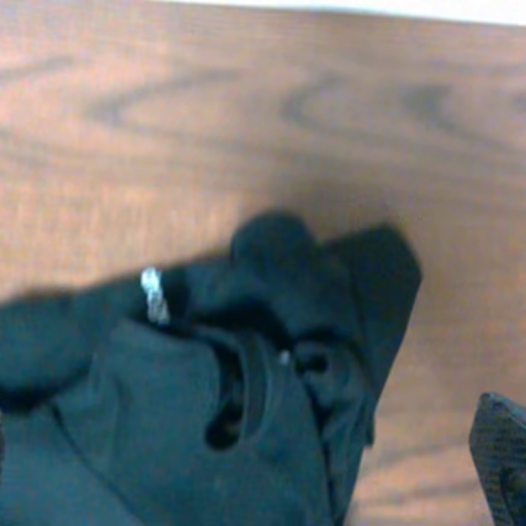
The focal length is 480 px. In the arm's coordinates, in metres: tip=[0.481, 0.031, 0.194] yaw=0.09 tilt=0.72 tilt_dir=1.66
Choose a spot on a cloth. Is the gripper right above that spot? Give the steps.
Cloth: pixel (187, 421)
Where the gripper would land: (235, 414)
Error right in the image ~ -0.026 m
Error up in the image ~ -0.004 m
Image right, in the arm's axes = (cos(yaw), sin(yaw)) = (cos(0.09), sin(0.09)) = (0.996, 0.090)
Image up, in the arm's axes = (-sin(yaw), cos(yaw)) = (-0.090, 0.996)
Move = error right * image right + error up * image up = -0.026 * (0.996, 0.090) + (-0.004) * (-0.090, 0.996) = (-0.026, -0.006) m
Target = tip + move = (0.481, 0.031) + (-0.026, -0.006) = (0.455, 0.025) m
Length of the move = sqrt((-0.026)**2 + (-0.006)**2) = 0.027 m
Lined up (within 0.02 m)? 0.027 >= 0.02, so no
